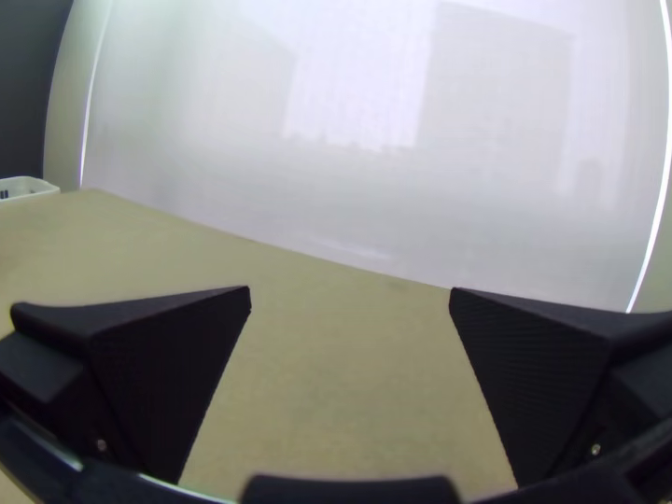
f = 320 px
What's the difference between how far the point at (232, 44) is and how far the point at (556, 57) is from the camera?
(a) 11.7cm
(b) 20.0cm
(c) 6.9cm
(b)
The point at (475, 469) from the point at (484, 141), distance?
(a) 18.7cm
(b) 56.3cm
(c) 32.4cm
(b)
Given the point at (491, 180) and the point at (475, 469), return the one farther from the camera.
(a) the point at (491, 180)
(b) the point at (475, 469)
(a)
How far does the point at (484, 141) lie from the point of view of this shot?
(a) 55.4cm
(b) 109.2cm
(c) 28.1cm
(a)
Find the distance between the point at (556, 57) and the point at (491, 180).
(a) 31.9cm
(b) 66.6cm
(a)
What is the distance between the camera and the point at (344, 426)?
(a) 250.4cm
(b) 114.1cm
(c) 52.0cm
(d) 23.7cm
(d)
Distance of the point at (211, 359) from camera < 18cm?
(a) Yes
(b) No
(a)
